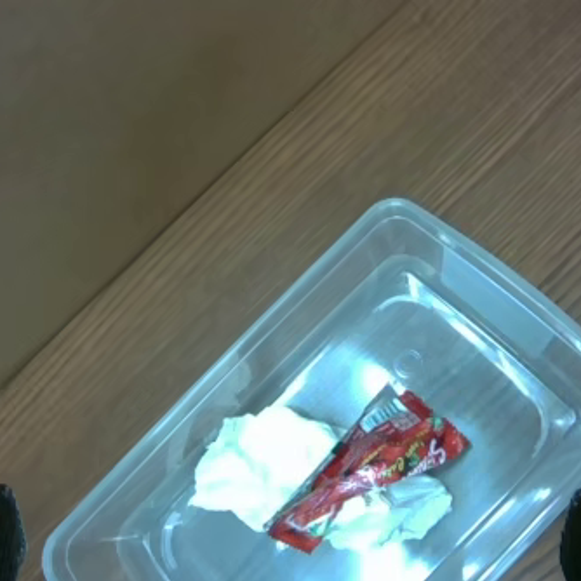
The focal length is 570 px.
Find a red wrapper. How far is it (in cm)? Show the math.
Position in the image: (404, 440)
Edges: (297, 547), (431, 413)
Size in the image = √((431 − 297)² + (547 − 413)²) = 190 px
Real size ≈ 12.2 cm
Depth = focal length × real size / size in the image = 570 × 12.2 / 190 = 36.6 cm
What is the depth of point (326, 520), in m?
0.349
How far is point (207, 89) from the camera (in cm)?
42.9
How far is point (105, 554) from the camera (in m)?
0.389
